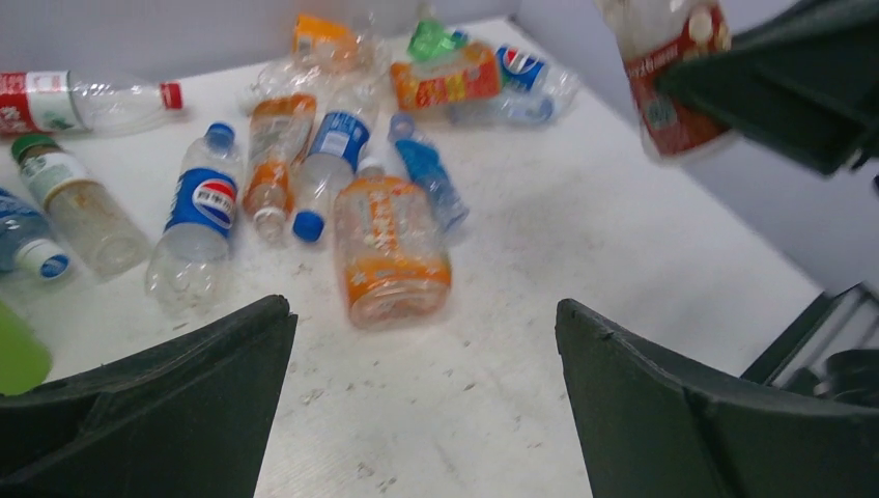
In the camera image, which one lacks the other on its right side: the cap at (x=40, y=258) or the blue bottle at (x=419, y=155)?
the blue bottle
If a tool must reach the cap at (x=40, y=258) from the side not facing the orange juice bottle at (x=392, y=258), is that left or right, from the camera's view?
left
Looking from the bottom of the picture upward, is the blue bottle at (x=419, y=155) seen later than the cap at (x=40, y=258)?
yes
